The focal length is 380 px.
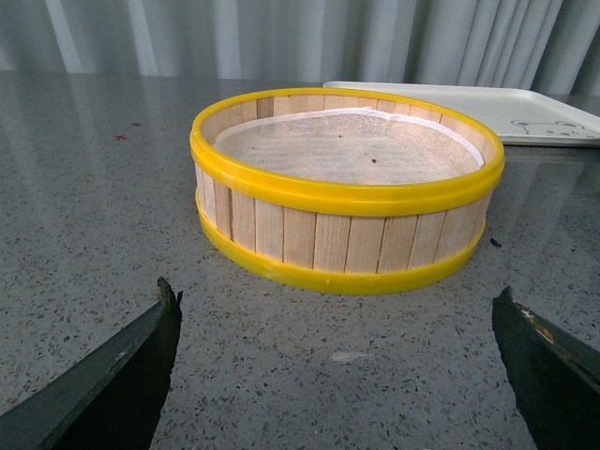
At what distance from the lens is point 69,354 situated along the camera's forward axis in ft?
0.556

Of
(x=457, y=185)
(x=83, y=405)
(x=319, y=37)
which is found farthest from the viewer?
(x=319, y=37)

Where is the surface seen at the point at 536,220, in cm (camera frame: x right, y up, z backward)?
(18.9, 0.8, -29.6)

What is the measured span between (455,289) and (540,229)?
11.8cm

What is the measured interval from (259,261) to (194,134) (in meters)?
0.092

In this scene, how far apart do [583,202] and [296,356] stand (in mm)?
307

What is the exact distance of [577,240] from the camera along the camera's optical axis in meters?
0.272

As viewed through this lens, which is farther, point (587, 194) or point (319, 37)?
point (319, 37)

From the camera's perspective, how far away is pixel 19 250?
233mm

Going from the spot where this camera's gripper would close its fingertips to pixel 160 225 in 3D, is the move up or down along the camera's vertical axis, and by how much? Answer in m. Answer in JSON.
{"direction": "up", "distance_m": 0.025}

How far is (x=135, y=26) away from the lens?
0.656 metres

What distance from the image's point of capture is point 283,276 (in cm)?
21.4

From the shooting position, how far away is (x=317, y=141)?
1.130 ft

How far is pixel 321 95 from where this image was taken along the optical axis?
35.9 cm

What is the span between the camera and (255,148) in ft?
1.055

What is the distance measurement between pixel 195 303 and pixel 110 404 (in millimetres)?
135

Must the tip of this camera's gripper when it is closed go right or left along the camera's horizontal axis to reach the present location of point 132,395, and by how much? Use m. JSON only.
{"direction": "left", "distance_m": 0.043}

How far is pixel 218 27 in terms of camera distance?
2.195ft

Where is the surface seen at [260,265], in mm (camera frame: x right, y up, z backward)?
(-23, -20, -219)

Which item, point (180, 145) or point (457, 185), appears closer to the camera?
point (457, 185)

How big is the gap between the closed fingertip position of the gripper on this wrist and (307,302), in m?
0.107

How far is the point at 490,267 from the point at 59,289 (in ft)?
0.849

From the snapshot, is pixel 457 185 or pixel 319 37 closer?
pixel 457 185

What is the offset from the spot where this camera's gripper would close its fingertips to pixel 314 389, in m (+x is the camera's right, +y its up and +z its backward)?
(-0.002, -0.047, -0.058)

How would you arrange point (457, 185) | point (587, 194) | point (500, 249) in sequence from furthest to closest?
point (587, 194) → point (500, 249) → point (457, 185)

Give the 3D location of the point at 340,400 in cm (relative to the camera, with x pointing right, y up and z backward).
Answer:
(1.7, -7.1, -15.6)

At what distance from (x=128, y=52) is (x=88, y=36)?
0.069 m
